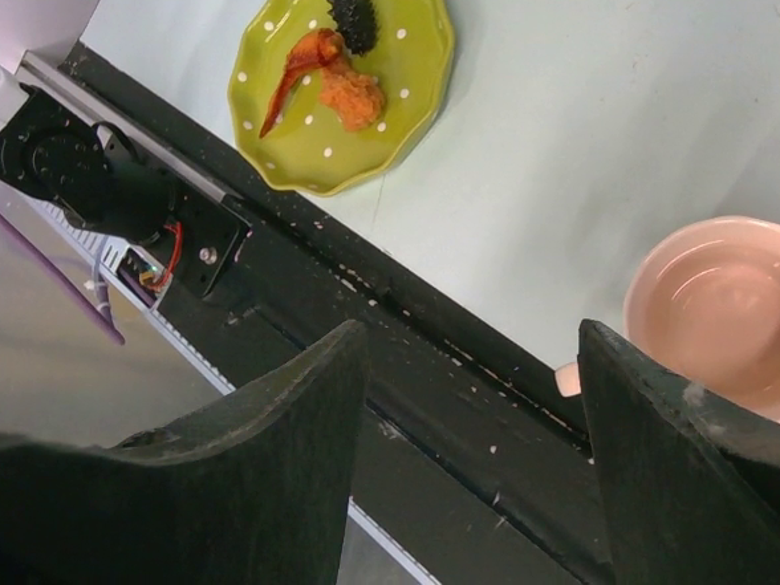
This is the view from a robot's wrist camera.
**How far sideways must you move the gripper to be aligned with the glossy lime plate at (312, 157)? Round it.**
Left: 12 cm

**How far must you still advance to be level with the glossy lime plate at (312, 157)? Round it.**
26 cm

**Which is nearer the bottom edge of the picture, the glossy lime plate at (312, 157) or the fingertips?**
The fingertips

